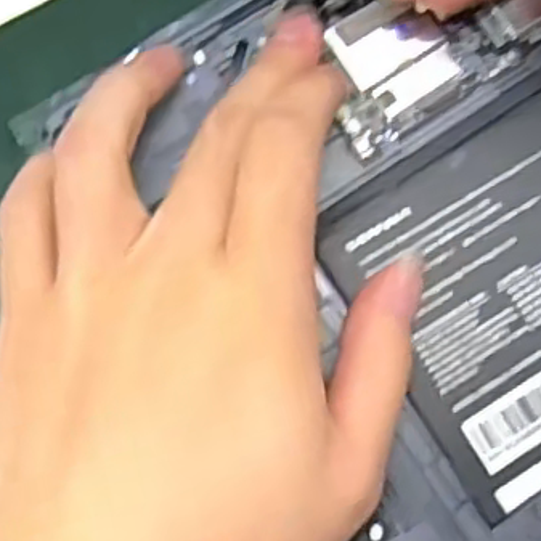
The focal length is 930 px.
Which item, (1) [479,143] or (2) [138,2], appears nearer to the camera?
(1) [479,143]

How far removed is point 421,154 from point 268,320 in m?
0.07

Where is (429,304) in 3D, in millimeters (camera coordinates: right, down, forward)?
(42, 9, 247)

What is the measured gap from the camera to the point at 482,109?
0.26 m

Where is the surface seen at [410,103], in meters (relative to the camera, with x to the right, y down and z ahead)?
(0.039, -0.046, 0.255)

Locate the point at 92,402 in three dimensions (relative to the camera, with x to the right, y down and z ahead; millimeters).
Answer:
(-38, 28, 206)

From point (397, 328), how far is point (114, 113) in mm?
87

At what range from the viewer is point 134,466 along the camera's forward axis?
19.8 cm

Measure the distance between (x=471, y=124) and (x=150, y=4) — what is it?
0.385 ft

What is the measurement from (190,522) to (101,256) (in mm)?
63

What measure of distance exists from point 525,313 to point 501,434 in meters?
0.03

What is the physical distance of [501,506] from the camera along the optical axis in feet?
0.78

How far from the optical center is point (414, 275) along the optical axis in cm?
24.1

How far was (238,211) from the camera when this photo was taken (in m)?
0.22

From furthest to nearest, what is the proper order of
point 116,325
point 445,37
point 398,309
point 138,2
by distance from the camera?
point 138,2, point 445,37, point 398,309, point 116,325

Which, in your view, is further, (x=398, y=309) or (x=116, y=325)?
(x=398, y=309)

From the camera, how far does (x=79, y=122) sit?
0.723 feet

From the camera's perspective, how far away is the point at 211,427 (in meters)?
0.20

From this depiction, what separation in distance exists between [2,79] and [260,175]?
121mm

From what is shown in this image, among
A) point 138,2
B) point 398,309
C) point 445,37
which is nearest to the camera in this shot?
point 398,309

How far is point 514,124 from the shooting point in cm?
25.4

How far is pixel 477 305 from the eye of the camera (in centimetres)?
24.6
